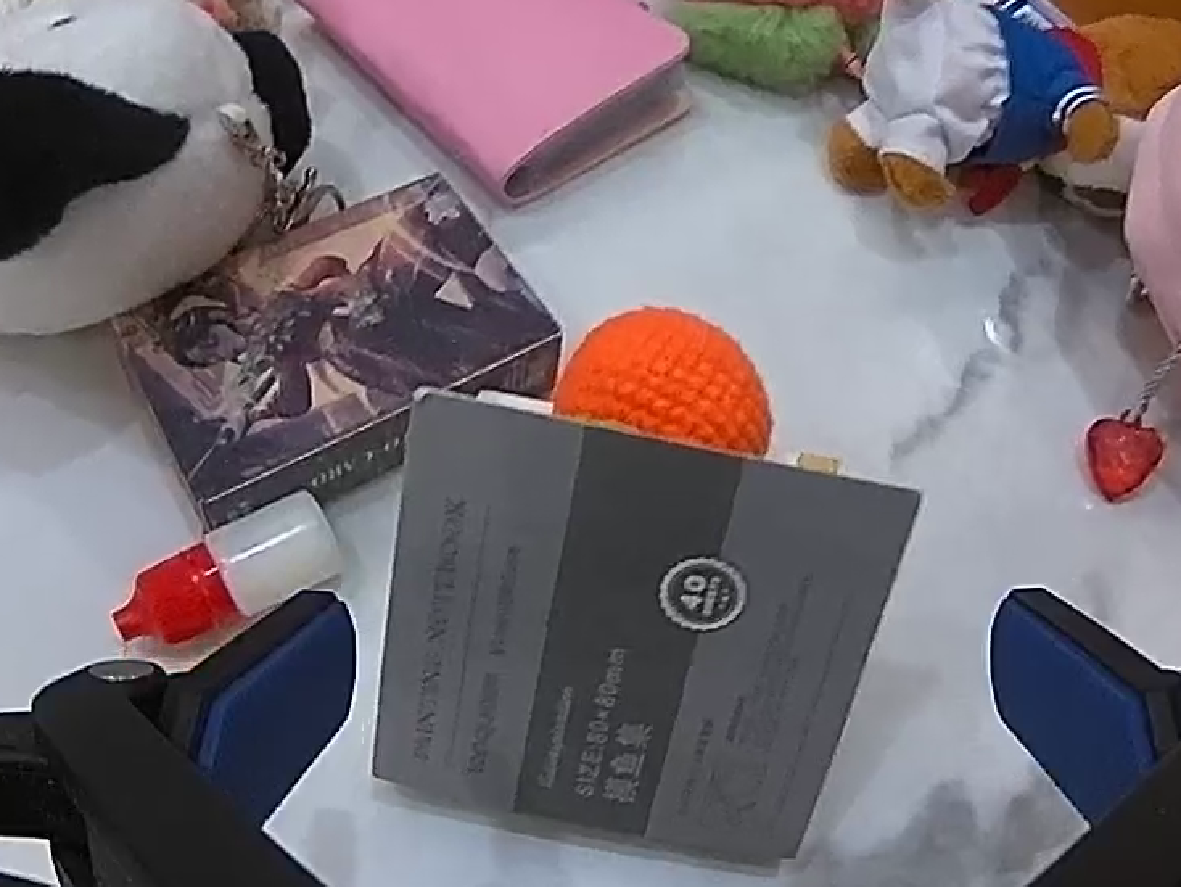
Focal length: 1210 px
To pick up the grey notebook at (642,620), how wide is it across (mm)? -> 80mm
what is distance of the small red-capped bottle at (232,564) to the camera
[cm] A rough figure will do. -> 22cm
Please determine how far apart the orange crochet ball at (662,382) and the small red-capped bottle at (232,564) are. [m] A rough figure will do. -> 0.09m
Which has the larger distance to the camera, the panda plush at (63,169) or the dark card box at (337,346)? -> The dark card box
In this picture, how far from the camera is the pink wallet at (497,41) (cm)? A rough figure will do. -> 32cm
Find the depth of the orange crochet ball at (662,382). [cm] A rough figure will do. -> 22cm
